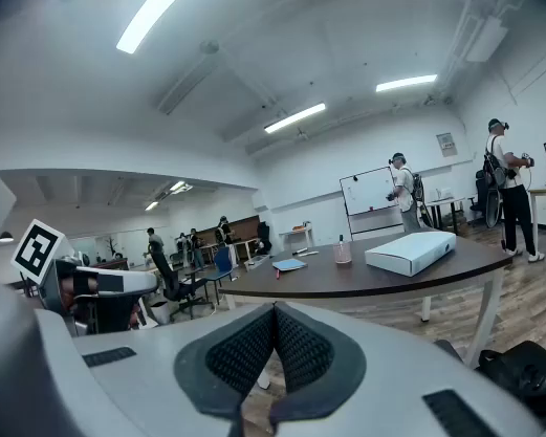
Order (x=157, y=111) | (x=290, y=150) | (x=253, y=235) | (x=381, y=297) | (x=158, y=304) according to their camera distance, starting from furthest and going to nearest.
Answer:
(x=253, y=235) → (x=290, y=150) → (x=157, y=111) → (x=158, y=304) → (x=381, y=297)

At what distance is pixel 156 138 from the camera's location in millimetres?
2160

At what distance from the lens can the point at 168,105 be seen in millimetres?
2154

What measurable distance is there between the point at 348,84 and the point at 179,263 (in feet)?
27.249

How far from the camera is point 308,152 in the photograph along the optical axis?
13.153 feet

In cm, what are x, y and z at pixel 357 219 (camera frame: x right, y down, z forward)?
(202.9, 1.5, 350.6)

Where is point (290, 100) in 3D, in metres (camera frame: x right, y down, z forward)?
(0.351, -2.426, 2.812)

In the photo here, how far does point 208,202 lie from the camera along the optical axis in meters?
5.869

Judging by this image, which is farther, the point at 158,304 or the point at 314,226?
the point at 314,226

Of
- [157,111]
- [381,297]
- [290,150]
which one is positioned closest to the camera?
[381,297]

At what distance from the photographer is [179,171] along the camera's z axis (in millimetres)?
2516

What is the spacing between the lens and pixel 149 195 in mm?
5596

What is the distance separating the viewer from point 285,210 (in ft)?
14.846

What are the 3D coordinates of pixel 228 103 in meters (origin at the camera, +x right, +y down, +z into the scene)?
(-0.864, -2.256, 2.670)

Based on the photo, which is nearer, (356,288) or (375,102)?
(356,288)

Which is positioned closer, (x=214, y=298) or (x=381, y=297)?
(x=381, y=297)

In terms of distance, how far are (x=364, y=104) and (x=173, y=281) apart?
4.938 metres

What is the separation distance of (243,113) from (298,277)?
11.571 ft

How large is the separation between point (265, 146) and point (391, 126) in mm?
3236

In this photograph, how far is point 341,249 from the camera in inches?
28.35

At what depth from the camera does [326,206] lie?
3.966 meters

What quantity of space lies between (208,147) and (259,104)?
55.10 inches

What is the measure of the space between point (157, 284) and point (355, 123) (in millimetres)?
4604
